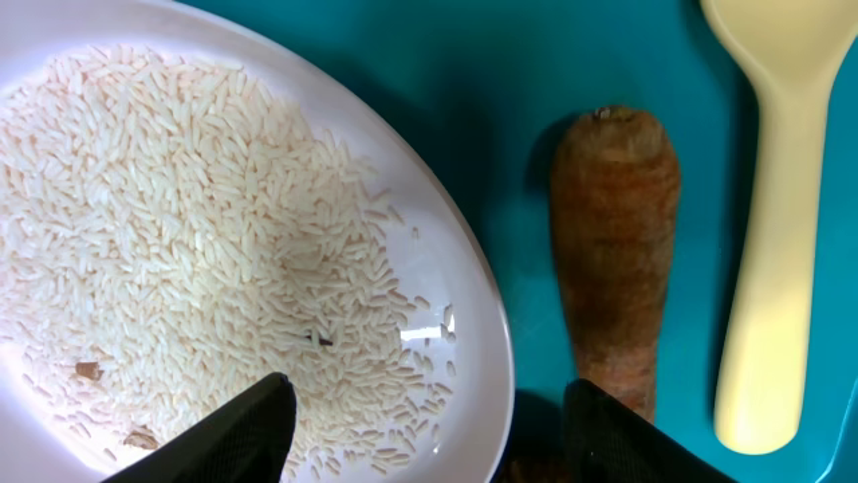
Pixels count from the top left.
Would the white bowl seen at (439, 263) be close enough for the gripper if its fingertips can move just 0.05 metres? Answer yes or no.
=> Yes.
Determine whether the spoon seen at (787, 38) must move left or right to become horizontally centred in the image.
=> Left.
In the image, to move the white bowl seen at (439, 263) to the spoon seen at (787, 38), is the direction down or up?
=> Up.
